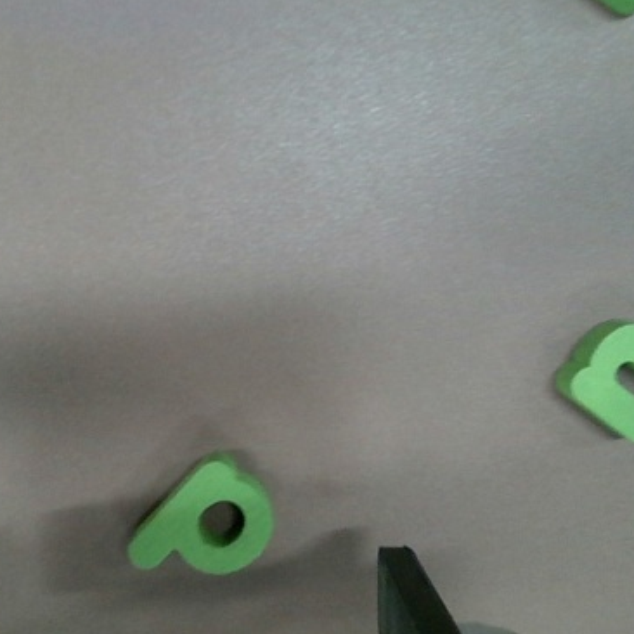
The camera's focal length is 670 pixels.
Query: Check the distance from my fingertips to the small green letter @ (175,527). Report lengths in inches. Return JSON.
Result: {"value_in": 0.6}
